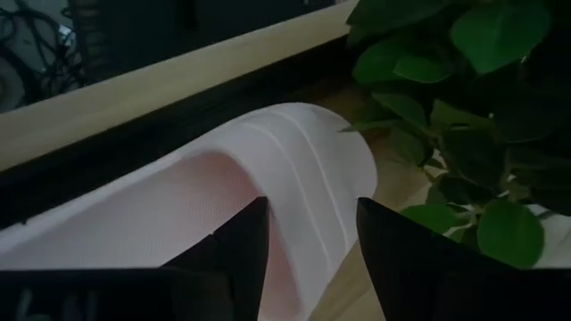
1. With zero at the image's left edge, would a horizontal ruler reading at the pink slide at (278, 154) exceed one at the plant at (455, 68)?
No.
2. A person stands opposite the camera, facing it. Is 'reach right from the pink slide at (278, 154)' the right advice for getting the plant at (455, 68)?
No.
